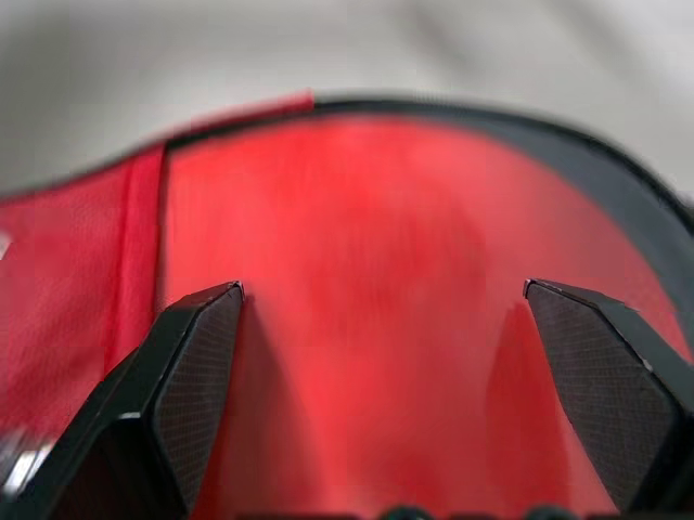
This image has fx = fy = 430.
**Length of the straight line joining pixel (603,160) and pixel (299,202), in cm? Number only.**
11.5

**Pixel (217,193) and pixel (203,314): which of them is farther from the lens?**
pixel (217,193)

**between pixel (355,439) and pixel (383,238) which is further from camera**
pixel (383,238)

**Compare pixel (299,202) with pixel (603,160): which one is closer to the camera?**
pixel (299,202)

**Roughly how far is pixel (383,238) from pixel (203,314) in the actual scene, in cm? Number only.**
5.8

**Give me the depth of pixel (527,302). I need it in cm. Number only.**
11.4

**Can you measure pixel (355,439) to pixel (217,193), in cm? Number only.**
7.4

